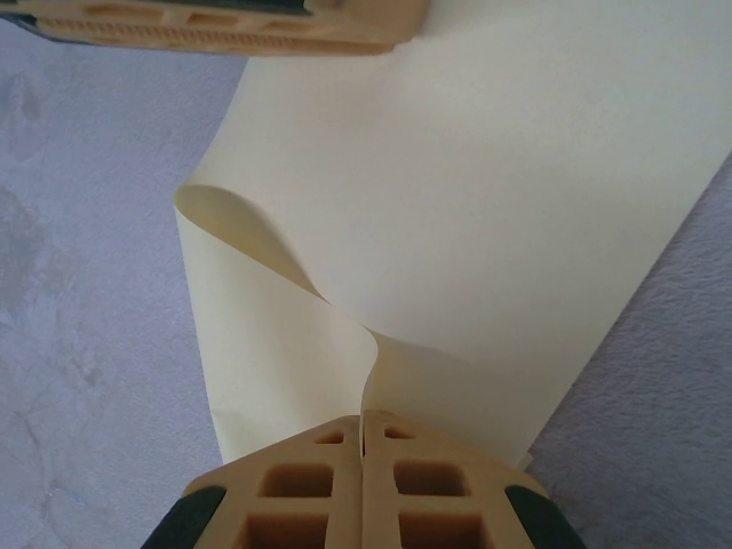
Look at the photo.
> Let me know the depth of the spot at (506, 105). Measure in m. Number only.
0.083
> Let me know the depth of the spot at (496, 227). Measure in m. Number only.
0.083
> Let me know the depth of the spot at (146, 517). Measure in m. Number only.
0.131
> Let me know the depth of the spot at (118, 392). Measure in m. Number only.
0.137
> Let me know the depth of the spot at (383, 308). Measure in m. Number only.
0.094
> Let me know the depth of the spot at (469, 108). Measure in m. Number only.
0.086
